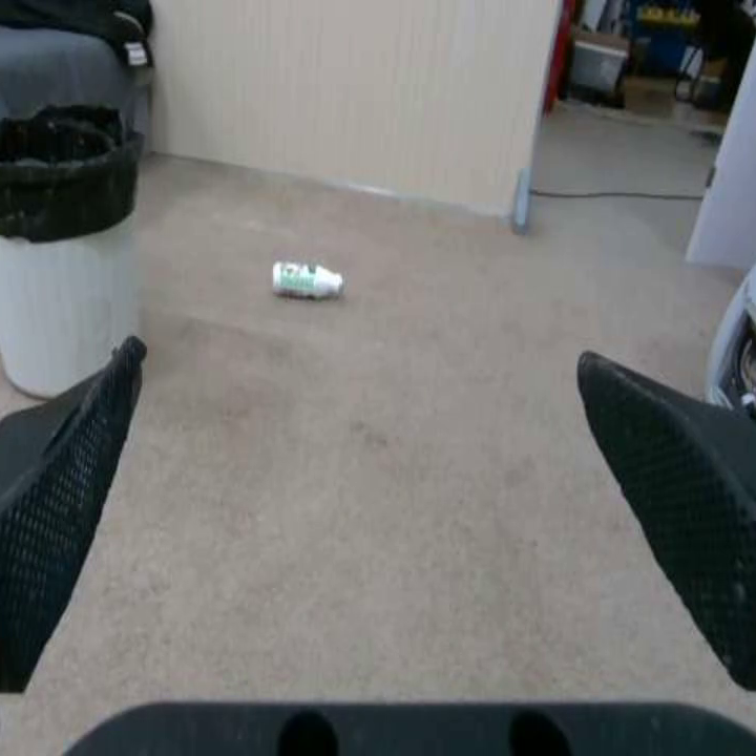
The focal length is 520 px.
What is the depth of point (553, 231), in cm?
147.4
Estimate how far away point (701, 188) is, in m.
2.06
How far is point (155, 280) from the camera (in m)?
1.02
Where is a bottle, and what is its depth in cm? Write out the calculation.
Location: (297, 279)
Edges: (273, 278), (343, 283)
Span in pixels = sqrt((343 - 273)^2 + (283 - 278)^2) = 70 px
Physical span ≈ 13.7 cm
Depth = focal length * physical span / span in pixels = 520 * 13.7 / 70 = 101.8 cm
